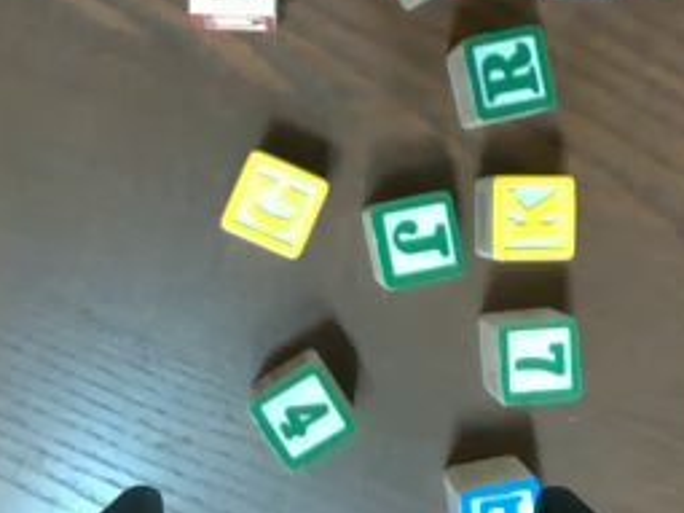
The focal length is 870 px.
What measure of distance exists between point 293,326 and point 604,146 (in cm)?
14.1

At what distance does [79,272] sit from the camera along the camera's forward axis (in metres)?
0.33

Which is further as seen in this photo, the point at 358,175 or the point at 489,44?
the point at 358,175

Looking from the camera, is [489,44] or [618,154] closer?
[489,44]

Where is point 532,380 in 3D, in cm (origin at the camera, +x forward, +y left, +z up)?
(31.7, -6.9, -4.4)

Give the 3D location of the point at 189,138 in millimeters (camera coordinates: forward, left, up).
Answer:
(332, 58, 45)

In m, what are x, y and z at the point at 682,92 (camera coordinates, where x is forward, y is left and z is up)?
(0.345, -0.135, 0.065)

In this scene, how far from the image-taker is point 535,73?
1.015ft

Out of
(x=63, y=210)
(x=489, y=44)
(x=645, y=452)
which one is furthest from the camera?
(x=645, y=452)

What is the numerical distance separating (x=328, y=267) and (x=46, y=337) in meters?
0.11

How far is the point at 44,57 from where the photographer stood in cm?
32.6

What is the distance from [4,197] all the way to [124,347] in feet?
0.24

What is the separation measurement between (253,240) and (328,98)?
68mm

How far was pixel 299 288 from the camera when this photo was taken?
339 mm

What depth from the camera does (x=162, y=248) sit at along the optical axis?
0.33 m

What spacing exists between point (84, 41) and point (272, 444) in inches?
6.69

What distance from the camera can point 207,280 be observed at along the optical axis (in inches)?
13.22

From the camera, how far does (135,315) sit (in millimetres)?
335

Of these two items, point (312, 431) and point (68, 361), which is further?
point (68, 361)

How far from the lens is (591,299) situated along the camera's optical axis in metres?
0.35

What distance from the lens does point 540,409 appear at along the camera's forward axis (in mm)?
348

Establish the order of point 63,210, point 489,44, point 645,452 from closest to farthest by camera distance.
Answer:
point 489,44 < point 63,210 < point 645,452

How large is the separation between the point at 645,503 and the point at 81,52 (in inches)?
11.18
